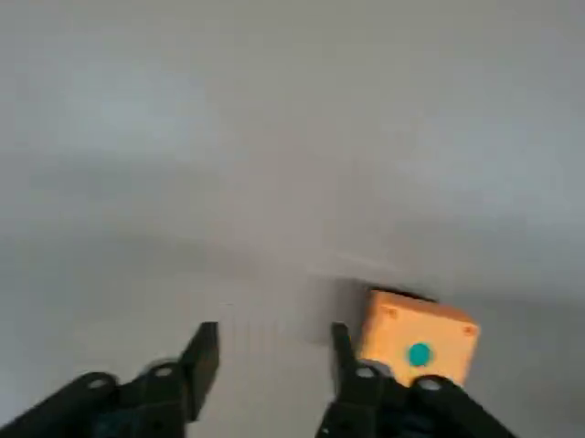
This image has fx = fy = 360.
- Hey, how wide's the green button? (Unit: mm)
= 21
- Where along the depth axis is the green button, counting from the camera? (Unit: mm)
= 307
